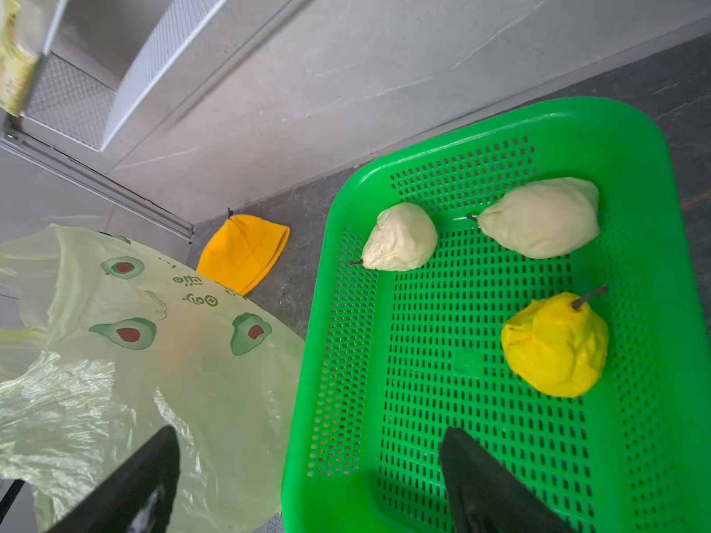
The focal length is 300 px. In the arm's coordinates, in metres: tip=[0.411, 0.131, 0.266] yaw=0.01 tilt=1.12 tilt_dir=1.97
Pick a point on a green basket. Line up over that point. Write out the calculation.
Green basket: at (622, 455)
Spot straight below the gripper: (490, 450)
Offset right in the image: about 0.085 m
Offset up in the image: about -0.002 m
Image right, in the arm's axes = (cos(yaw), sin(yaw)) = (cos(0.01), sin(0.01)) = (1.000, 0.010)
Image up, in the arm's axes = (-sin(yaw), cos(yaw)) = (-0.010, 1.000)
Move = offset right * image right + offset up * image up = 0.085 * (1.000, 0.010) + (-0.002) * (-0.010, 1.000) = (0.085, -0.001) m
Target = tip + move = (0.411, 0.131) + (0.085, -0.001) = (0.496, 0.130) m
Distance to move = sqrt(0.085^2 + (-0.001)^2) = 0.085 m
Lined up before the move (within 0.02 m)? 0.085 >= 0.02, so no
